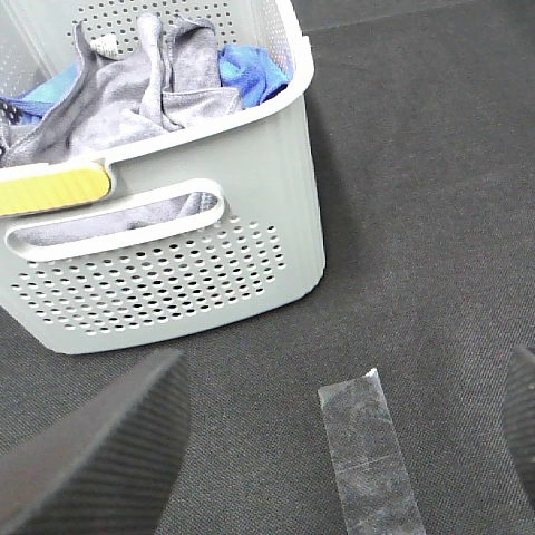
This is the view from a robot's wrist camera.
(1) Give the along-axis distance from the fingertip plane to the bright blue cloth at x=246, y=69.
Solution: 42.0cm
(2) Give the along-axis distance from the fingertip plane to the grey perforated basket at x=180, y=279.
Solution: 23.1cm
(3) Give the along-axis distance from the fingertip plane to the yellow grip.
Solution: 16.9cm
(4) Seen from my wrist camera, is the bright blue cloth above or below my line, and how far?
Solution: 4.2cm up
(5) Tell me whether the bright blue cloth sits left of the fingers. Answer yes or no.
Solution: yes
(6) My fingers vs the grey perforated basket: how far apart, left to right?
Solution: 10.6cm left
